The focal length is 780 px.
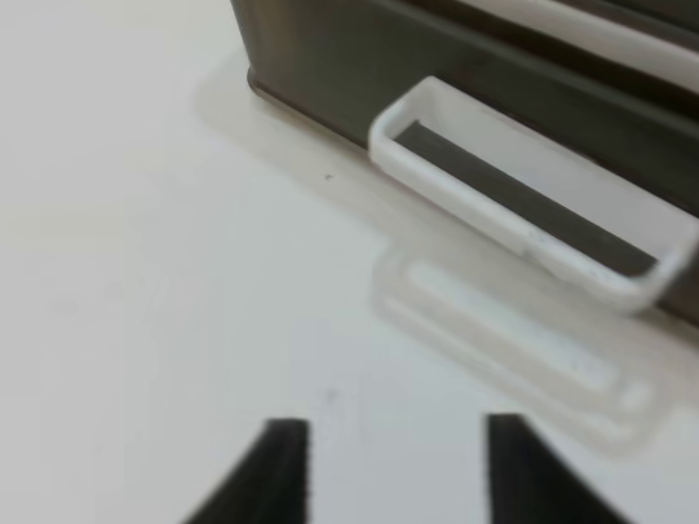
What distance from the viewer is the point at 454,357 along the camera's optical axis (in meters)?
0.274

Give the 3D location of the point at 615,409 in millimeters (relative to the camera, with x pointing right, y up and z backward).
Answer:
(88, -49, -259)

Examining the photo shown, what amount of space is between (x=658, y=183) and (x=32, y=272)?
0.719 ft

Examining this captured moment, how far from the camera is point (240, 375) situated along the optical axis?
0.881 ft

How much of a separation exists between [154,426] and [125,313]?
4.5 cm

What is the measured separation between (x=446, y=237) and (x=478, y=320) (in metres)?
0.038

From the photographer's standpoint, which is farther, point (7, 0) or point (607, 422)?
point (7, 0)

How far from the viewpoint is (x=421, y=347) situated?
10.91 inches

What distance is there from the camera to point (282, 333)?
279 mm

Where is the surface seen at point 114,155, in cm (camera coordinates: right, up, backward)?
(-9.5, 4.3, -32.3)

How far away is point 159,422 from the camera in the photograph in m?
0.261

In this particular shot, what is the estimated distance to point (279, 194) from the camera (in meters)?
0.314

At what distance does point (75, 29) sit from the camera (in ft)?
1.214

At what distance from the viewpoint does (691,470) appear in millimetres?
245

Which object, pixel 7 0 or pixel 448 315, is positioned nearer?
pixel 448 315

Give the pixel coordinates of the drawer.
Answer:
[348,36]

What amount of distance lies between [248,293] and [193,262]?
25 millimetres
